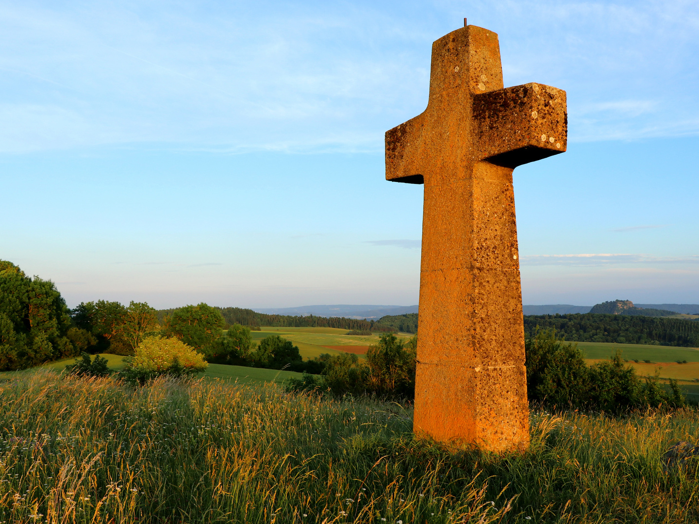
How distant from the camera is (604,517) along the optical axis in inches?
130

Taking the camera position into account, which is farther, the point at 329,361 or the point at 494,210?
the point at 329,361

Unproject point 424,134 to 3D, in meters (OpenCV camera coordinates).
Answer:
(0.85, -1.45, 5.35)

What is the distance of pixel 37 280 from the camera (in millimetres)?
31733

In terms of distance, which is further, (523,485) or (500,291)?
(500,291)

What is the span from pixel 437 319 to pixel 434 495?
1786 mm

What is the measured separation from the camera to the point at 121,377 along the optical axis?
15778mm

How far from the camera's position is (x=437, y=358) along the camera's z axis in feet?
15.7

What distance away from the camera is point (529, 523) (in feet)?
10.6

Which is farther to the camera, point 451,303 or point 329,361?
point 329,361

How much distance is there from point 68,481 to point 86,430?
1.40 m

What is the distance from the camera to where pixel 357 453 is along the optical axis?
419 centimetres

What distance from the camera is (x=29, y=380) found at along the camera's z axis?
30.3 feet

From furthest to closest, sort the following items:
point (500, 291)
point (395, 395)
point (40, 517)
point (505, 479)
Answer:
point (395, 395)
point (500, 291)
point (505, 479)
point (40, 517)

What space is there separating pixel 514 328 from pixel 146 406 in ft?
16.2

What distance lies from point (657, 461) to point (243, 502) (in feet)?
11.3

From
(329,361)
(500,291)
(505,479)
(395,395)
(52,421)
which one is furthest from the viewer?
(329,361)

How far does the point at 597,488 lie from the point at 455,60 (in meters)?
4.21

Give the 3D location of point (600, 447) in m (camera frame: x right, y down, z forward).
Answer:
(2.49, 1.84, 4.65)

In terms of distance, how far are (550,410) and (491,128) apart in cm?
863

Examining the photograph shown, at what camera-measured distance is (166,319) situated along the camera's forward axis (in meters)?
43.8

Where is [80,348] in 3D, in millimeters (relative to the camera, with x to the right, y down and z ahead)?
(-19048, 6150, 33665)

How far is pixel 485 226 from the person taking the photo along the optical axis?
4.60m
